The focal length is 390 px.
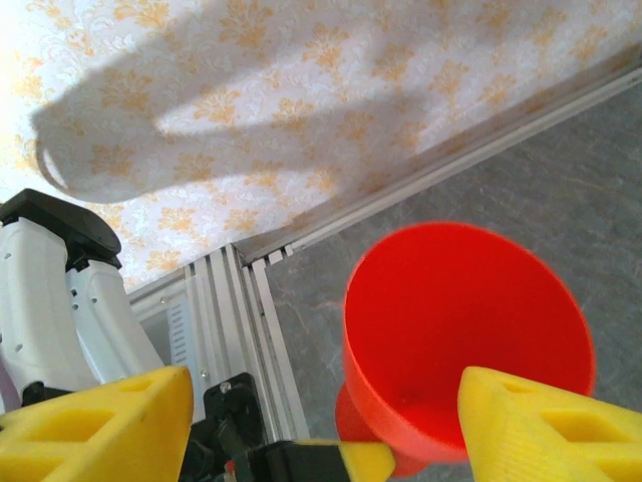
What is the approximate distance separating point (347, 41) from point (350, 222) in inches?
9.53

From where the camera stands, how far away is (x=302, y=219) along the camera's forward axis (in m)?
0.649

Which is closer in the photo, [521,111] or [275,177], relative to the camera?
[275,177]

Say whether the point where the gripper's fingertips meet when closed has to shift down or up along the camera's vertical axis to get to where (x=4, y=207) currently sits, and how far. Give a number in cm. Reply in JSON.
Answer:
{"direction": "up", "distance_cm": 6.1}

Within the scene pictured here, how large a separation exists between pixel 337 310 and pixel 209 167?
0.252 meters

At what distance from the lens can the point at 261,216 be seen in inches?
24.15

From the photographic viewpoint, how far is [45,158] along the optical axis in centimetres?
43.6

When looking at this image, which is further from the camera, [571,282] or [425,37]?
[425,37]

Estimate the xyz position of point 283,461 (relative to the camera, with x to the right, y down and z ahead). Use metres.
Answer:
(-0.025, 0.135, 0.236)

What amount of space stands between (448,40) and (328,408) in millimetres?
469

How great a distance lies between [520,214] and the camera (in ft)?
1.616

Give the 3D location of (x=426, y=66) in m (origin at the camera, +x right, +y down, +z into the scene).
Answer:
(0.132, -0.221, 0.505)

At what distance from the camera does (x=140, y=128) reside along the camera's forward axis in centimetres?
44.4

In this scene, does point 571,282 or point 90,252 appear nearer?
point 90,252

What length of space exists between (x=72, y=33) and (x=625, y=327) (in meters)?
0.604

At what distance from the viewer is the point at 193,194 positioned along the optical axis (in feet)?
1.769

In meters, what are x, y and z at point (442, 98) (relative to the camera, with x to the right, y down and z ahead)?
(0.167, -0.197, 0.554)

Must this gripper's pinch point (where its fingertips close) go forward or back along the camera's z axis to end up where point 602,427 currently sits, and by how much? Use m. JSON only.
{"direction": "back", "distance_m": 0.026}

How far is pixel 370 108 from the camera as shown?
0.527 metres

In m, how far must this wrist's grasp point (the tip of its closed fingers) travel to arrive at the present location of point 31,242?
0.331

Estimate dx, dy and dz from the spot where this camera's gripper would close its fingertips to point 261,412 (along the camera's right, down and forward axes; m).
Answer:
(-0.078, 0.177, 0.381)

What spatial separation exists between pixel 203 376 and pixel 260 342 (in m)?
0.087

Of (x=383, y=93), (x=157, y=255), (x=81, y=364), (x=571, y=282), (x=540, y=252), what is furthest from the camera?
(x=157, y=255)

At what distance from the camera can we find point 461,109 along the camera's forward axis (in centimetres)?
58.1

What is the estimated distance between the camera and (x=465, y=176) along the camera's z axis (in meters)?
0.550

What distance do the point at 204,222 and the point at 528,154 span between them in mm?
471

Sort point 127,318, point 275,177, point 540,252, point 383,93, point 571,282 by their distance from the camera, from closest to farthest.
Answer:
point 127,318 → point 571,282 → point 540,252 → point 383,93 → point 275,177
